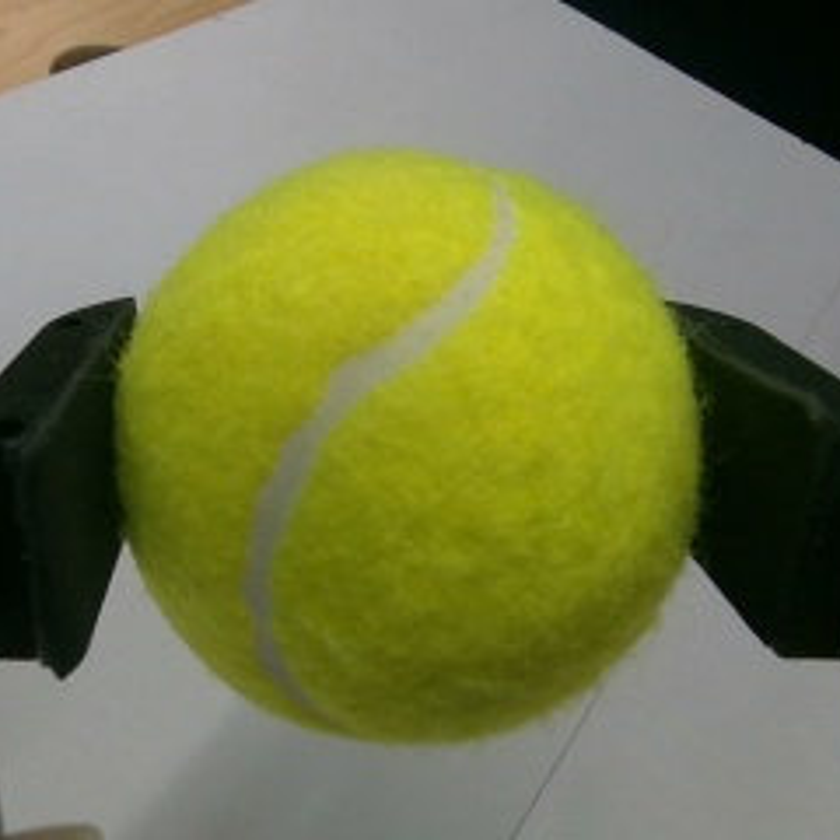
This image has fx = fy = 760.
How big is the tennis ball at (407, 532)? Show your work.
Actual size ≈ 6.6 cm
Opposite edges: (407, 152), (407, 740)
Size in the image = 740 - 152 = 588 px
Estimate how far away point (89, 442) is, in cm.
8.8
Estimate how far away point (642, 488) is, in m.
0.08
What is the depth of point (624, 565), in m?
0.08
